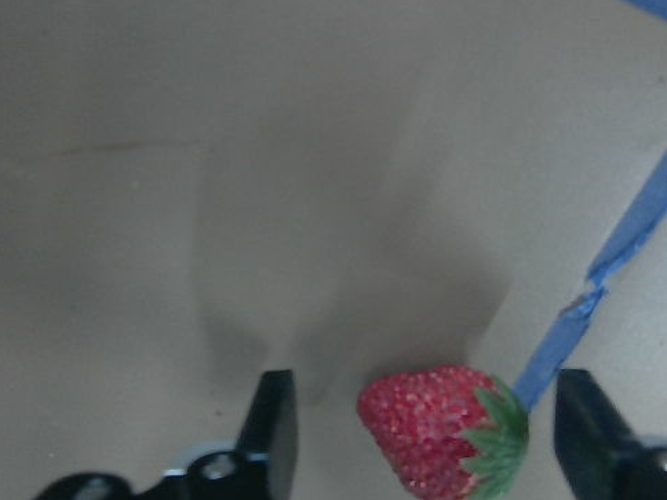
The estimated depth of the point at [445, 70] from the camera is 12.1 centimetres.
The camera depth at the point at [57, 153] is 12.2 centimetres.
From the viewpoint of this photo, the point at [587, 265] is 14.9 centimetres away.
Between the point at [561, 419] and the point at [237, 40], the lens is nearest to the point at [237, 40].
Seen from the camera, the point at [6, 53] lies at a depth of 11.2 centimetres.
From the viewpoint of this photo, the point at [466, 131] is 12.8 centimetres away.
